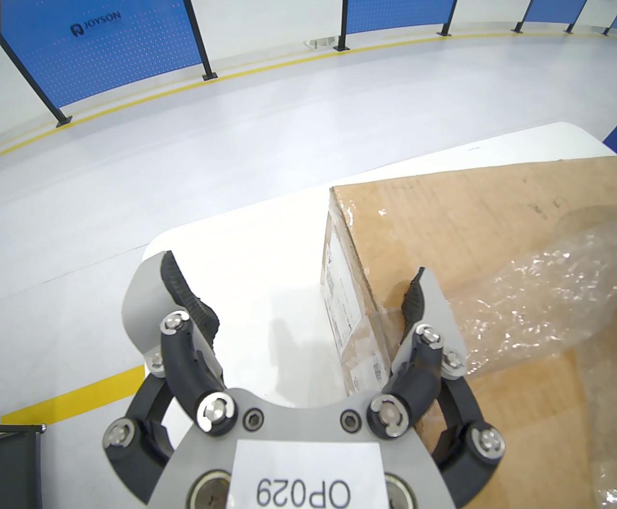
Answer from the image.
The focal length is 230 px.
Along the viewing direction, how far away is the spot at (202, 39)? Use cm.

about 192.1 cm

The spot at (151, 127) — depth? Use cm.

about 174.2 cm

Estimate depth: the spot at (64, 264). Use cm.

about 112.6 cm

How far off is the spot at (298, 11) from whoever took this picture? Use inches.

about 79.0 in

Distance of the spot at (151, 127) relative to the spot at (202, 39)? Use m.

about 0.987 m

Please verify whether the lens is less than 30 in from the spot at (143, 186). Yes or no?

no

